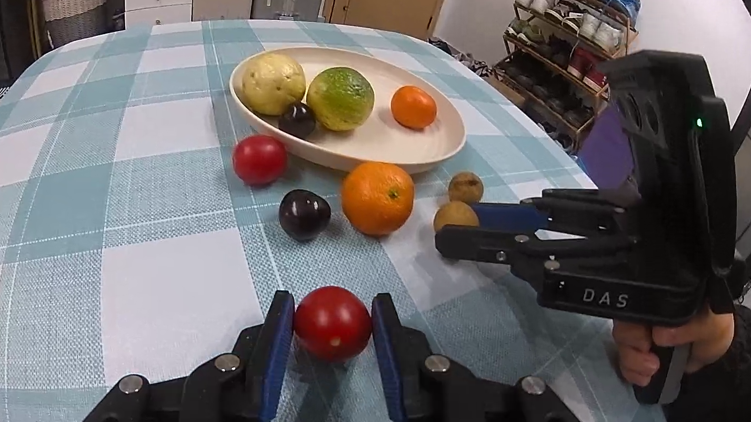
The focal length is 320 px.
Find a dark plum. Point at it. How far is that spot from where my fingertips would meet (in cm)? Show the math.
Where the fingertips would meet: at (331, 301), depth ≈ 13.1 cm
Dark plum: at (304, 214), depth ≈ 15.8 cm
Forward = object depth − fingertip depth = 15.8 − 13.1 = 2.7 cm
Right of the fingertips ≈ -1.3 cm
Down from the fingertips ≈ -3.6 cm
Straight-line distance = √(forward² + right² + down²) = √(2.7² + (-1.3)² + (-3.6)²) = 4.7 cm
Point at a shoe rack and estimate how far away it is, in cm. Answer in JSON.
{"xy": [573, 46], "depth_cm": 113.0}
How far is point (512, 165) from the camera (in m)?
0.282
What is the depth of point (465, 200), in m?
0.204
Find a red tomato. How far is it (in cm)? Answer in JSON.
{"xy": [332, 330], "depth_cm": 11.1}
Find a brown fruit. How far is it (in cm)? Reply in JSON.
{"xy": [454, 217], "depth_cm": 17.7}
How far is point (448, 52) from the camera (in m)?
1.980
